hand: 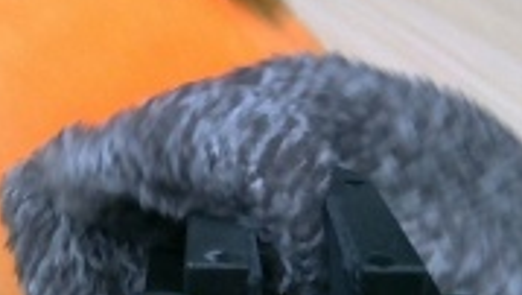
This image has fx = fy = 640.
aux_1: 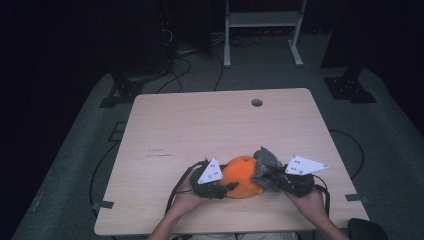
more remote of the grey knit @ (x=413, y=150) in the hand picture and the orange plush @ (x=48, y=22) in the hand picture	the orange plush
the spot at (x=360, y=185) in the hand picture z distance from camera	94 millimeters
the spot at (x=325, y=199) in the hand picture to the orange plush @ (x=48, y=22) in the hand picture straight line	85 millimeters
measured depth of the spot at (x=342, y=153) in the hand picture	99 millimeters
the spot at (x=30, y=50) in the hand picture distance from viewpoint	138 millimeters
